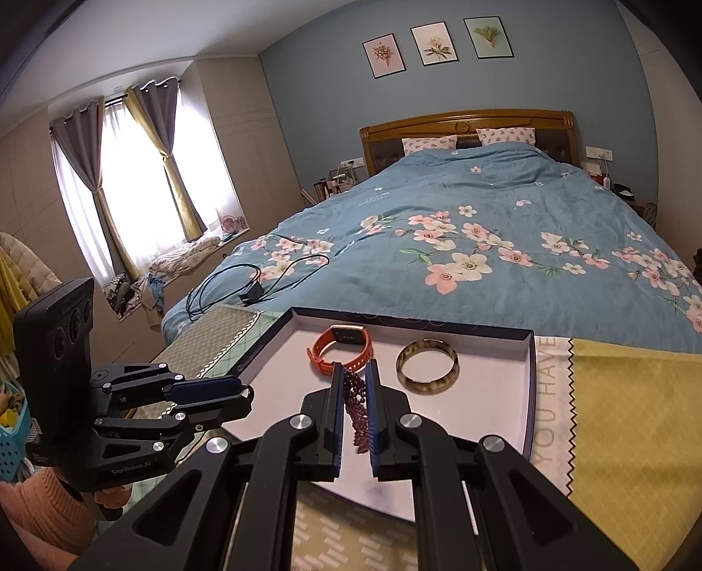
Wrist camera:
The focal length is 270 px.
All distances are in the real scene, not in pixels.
The direct distance between point column 509, row 382 and point column 391, row 304 works out to 30 centimetres.
Measured from the camera, point column 194, row 123 is 186 centimetres away.
The scene depth at point column 468, row 204 is 81 centimetres.
